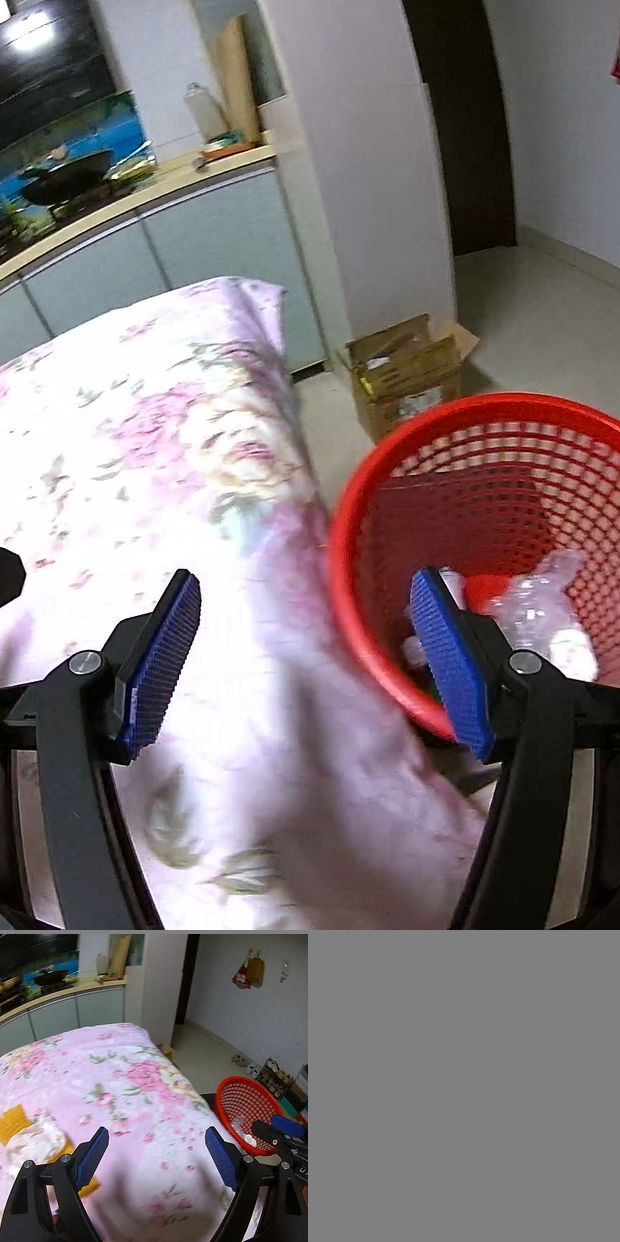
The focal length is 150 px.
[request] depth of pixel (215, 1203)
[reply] 12.1cm
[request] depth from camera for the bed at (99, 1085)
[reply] 23.6cm
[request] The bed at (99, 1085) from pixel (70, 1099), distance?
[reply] 5.6cm
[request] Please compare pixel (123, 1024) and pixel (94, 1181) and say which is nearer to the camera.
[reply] pixel (94, 1181)
